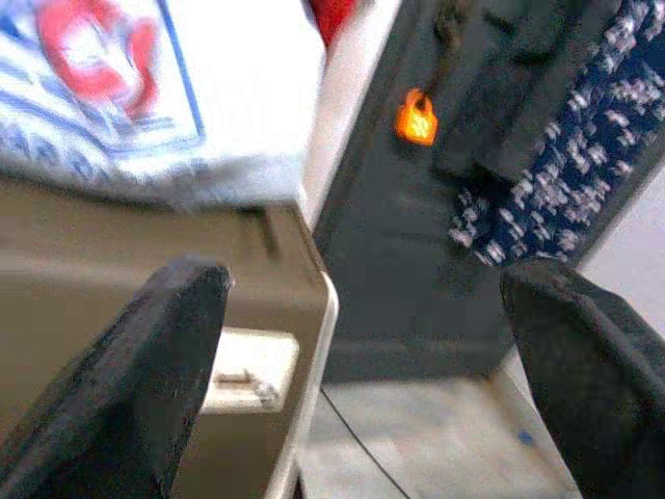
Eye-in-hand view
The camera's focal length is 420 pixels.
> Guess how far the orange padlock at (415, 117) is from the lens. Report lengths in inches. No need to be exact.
30
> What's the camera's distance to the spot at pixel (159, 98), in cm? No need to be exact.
28
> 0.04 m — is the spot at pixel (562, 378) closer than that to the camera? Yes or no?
No.
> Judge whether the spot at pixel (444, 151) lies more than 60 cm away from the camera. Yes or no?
Yes.
